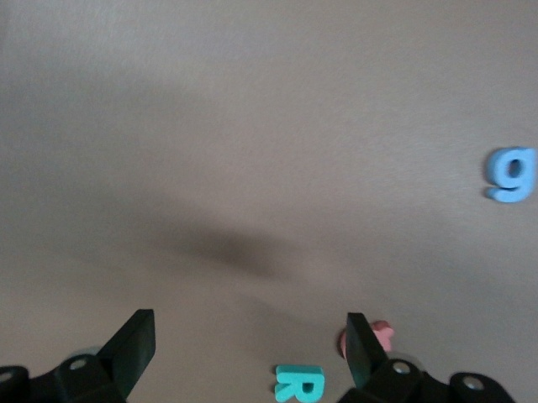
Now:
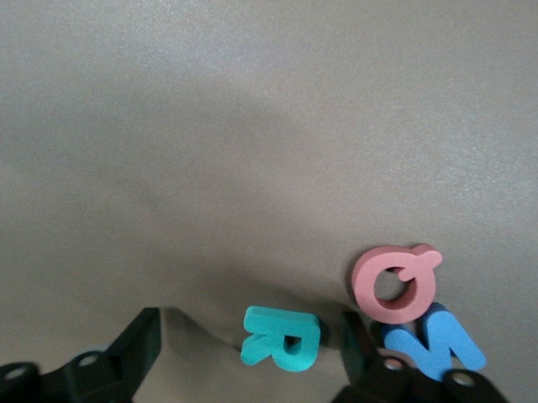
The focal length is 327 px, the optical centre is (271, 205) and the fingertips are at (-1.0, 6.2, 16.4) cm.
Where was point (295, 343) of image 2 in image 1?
[309, 387]
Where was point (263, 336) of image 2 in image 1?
[289, 384]
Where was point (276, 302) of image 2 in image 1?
[295, 360]
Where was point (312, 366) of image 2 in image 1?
[320, 399]
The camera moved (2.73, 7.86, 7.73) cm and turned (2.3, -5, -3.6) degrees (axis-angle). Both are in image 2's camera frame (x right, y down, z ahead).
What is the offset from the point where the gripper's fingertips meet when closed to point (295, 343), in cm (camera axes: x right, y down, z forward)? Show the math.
In image 1: (309, 387)
Lens distortion: small
With the camera's turn undone = (309, 387) rotated by (-2.3, 5, 3.6) degrees = (327, 410)
Shift in y = 410 − 343 = 67 px
Pixels from centre = 410 − 205 = 205 px
Depth = (focal length × move down − pixels from centre × move ahead) / shift = (327 × 7.86 − 205 × 7.73) / 67 = (2570.22 − 1584.65) / 67 = 985.57 / 67 = 14.7 cm
Right of the camera = (x − centre x) × depth / focal length = (295 − 271) × 14.7 / 327 = 1.1 cm
Down from the camera = (y − centre y) × depth / focal length = (343 − 205) × 14.7 / 327 = 6.2 cm
From the fingertips = (right, down, depth) − fingertips = (1.1, 6.2, 14.7) − (-1.0, 6.2, 16.4) = (2.1, 0.0, -1.7) cm
Between the fingers? maybe
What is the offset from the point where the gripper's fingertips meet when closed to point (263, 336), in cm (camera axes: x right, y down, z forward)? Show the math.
In image 1: (289, 384)
Lens distortion: small
With the camera's turn undone = (289, 384) rotated by (-2.3, 5, 3.6) degrees = (306, 405)
Shift in y = 405 − 336 = 69 px
Pixels from centre = 405 − 205 = 200 px
Depth = (focal length × move down − pixels from centre × move ahead) / shift = (327 × 7.86 − 200 × 7.73) / 69 = (2570.22 − 1546) / 69 = 1024.22 / 69 = 14.8 cm
Right of the camera = (x − centre x) × depth / focal length = (263 − 271) × 14.8 / 327 = -0.4 cm
Down from the camera = (y − centre y) × depth / focal length = (336 − 205) × 14.8 / 327 = 5.9 cm
From the fingertips = (right, down, depth) − fingertips = (-0.4, 5.9, 14.8) − (-1.0, 6.2, 16.4) = (0.6, -0.3, -1.6) cm
Between the fingers? yes
